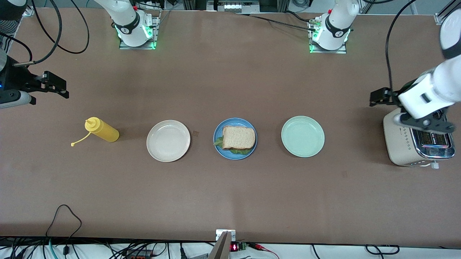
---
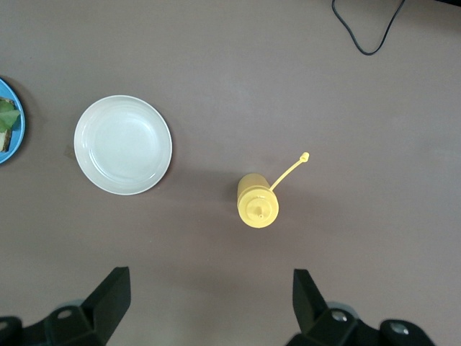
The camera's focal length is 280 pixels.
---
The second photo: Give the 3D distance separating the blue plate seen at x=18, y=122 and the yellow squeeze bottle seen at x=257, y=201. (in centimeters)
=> 52.1
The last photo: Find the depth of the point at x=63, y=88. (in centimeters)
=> 56.6
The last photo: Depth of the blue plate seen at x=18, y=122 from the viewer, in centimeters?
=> 56.8
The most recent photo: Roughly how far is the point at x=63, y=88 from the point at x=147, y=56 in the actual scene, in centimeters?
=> 18.7
